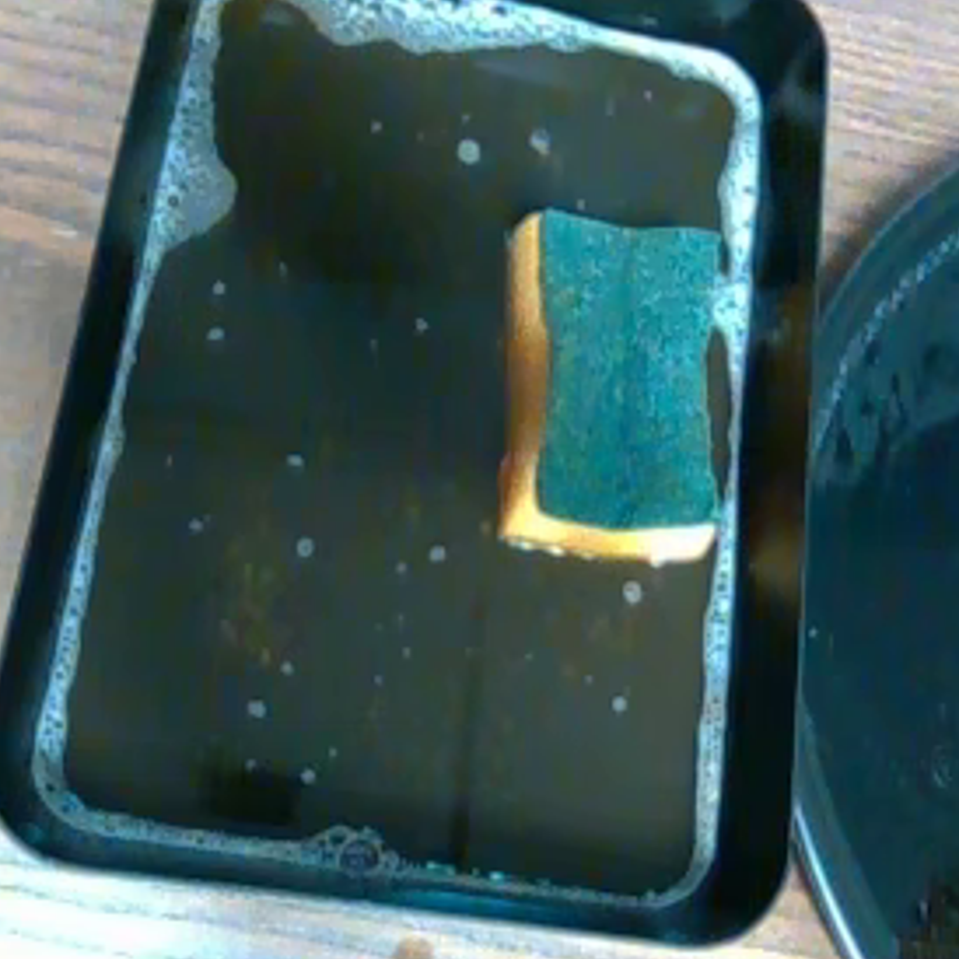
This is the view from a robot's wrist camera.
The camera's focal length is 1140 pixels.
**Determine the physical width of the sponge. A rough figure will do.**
0.05 m

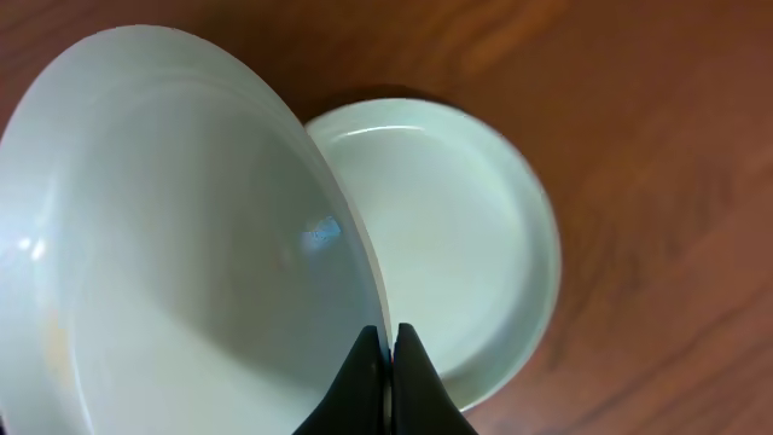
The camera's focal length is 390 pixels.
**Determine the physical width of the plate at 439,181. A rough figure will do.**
0.11 m

